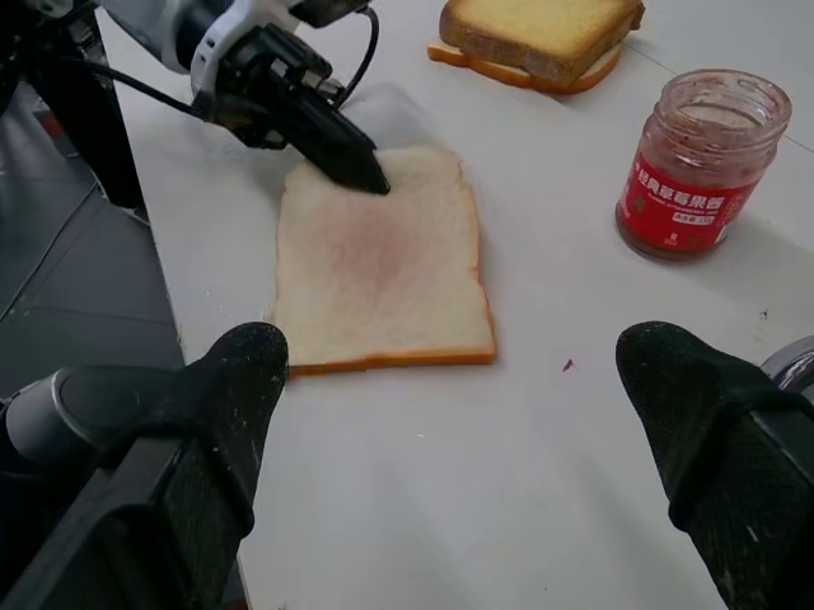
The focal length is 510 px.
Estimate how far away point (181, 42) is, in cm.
26.7
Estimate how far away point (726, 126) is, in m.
0.21
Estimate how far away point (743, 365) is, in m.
0.08
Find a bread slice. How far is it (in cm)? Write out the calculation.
Location: (379, 289)
Opposite edges: (278, 265), (477, 253)
Apparent size = √((477 - 278)² + (265 - 253)²) = 199 px
Physical size ≈ 10.9 cm
Depth = focal length × physical size / apparent size = 510 × 10.9 / 199 = 27.9 cm
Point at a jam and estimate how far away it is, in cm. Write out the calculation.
Location: (716, 126)
Opposite edges: (640, 140), (754, 186)
Apparent size = √((754 - 640)² + (186 - 140)²) = 123 px
Physical size ≈ 5.4 cm
Depth = focal length × physical size / apparent size = 510 × 5.4 / 123 = 22.4 cm
